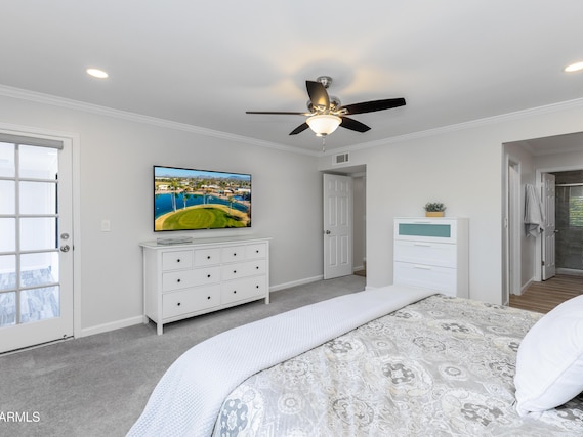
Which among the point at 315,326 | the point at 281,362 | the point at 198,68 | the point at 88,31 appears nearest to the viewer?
the point at 281,362

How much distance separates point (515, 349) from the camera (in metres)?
1.33

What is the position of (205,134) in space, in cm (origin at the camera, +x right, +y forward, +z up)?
(-113, 395, 110)

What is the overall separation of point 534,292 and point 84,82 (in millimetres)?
6268

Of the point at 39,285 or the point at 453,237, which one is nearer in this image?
the point at 39,285

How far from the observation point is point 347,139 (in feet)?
14.7

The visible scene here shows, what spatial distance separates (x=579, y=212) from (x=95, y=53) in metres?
7.99

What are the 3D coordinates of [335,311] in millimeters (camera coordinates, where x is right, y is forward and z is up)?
(260, 1756, -547)

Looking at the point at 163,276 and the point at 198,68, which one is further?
the point at 163,276

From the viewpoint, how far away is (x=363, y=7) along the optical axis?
164cm

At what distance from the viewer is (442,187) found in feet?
12.9

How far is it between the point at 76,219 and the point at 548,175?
7338 mm

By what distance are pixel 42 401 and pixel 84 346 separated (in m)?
0.88

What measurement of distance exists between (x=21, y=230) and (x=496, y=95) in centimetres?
465

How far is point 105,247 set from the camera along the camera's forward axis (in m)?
3.21

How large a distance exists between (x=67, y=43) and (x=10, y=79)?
100 cm

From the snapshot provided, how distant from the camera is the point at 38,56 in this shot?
216cm

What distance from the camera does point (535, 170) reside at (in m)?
5.17

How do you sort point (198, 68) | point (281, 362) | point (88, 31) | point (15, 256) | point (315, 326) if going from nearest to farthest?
1. point (281, 362)
2. point (315, 326)
3. point (88, 31)
4. point (198, 68)
5. point (15, 256)

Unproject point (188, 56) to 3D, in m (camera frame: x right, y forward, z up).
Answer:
(-0.74, 2.15, 1.16)

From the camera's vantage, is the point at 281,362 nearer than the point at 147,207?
Yes

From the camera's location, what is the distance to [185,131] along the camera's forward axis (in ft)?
12.4

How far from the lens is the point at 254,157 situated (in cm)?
450
